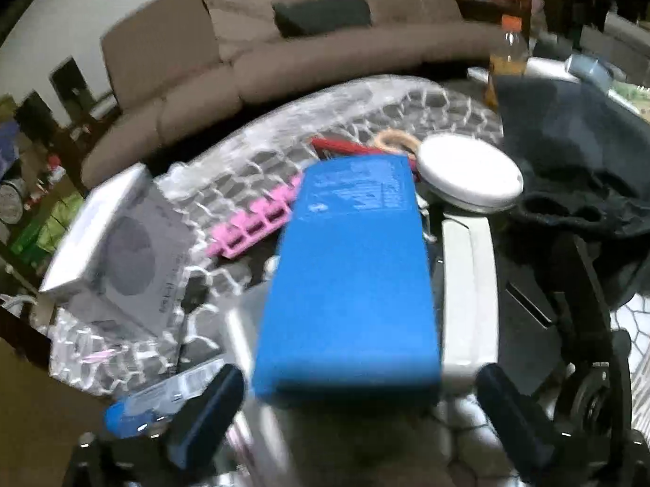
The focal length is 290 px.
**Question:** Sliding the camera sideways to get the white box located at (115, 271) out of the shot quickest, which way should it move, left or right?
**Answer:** Right

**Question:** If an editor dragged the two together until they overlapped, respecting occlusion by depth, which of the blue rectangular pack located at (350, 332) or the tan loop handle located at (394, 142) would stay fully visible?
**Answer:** The blue rectangular pack

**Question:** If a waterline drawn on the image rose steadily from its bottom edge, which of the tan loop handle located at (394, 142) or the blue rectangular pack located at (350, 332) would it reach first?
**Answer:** The blue rectangular pack

